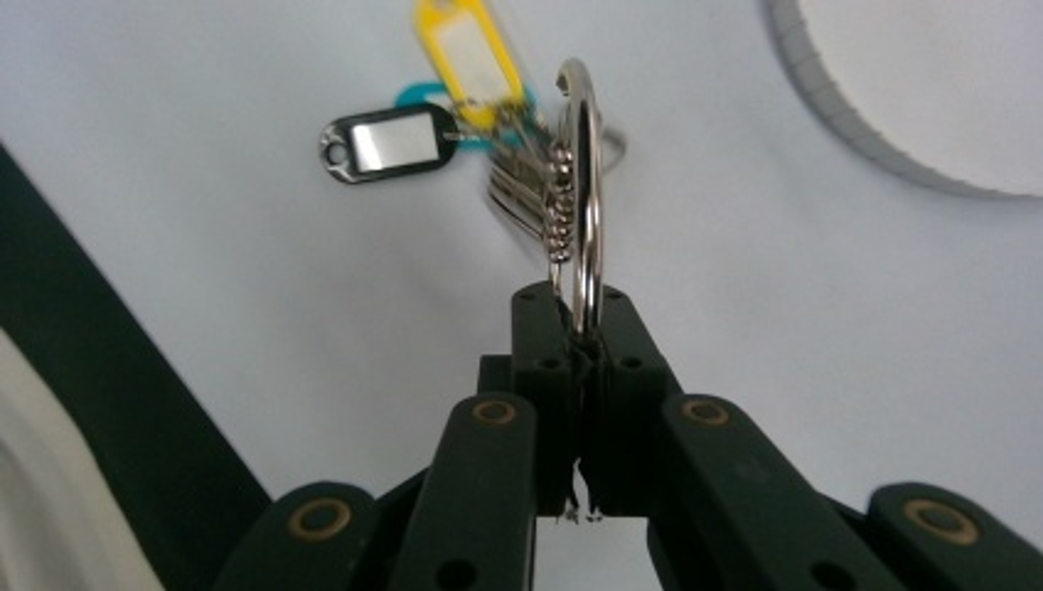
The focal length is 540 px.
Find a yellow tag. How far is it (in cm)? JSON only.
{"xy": [461, 40], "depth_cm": 17.1}
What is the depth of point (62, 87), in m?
0.181
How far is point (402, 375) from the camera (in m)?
0.194
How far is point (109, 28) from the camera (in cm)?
17.7
